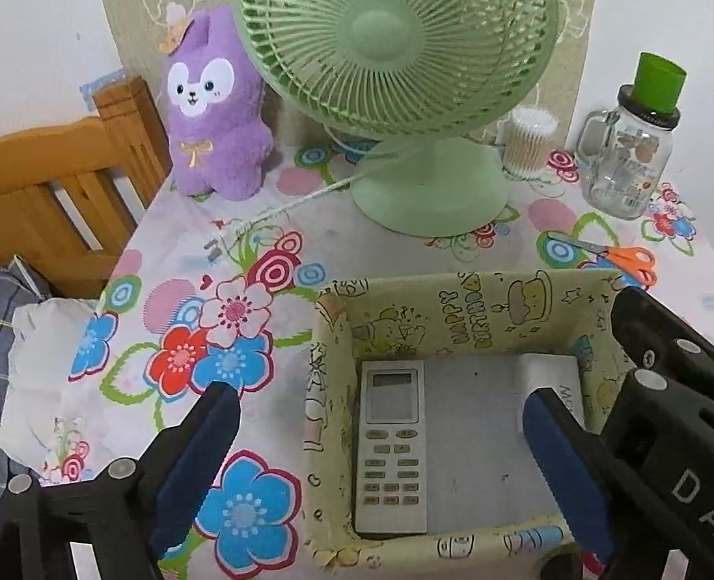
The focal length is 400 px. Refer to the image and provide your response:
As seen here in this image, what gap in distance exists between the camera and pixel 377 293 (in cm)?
23.9

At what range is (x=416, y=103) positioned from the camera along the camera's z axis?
0.246 m

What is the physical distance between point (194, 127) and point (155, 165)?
0.158 metres

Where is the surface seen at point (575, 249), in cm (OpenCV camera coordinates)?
(22.4, -4.0, 36.6)

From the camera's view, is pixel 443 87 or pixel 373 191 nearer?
pixel 443 87

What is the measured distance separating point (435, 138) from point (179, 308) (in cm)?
28.1

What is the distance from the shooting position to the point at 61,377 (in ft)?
1.268

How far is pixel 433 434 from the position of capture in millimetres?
265

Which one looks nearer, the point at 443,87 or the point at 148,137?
the point at 443,87

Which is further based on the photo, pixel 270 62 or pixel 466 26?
pixel 270 62

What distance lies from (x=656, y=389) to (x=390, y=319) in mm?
200

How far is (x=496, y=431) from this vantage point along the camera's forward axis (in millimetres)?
262

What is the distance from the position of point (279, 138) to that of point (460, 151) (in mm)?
243

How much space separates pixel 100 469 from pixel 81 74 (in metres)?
0.518

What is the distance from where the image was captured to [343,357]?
251 mm

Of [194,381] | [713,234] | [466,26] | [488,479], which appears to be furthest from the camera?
[713,234]

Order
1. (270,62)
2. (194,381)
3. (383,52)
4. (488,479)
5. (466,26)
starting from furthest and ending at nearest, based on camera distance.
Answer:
(194,381) > (270,62) > (488,479) > (383,52) > (466,26)

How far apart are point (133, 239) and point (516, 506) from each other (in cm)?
48.0

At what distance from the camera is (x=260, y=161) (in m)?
0.440

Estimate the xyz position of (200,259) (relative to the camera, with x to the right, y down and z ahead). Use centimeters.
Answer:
(-16.7, -3.1, 40.1)

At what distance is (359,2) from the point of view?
0.188m

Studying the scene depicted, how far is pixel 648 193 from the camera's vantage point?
343 millimetres

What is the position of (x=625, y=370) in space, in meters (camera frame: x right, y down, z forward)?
(0.166, 0.052, 0.205)
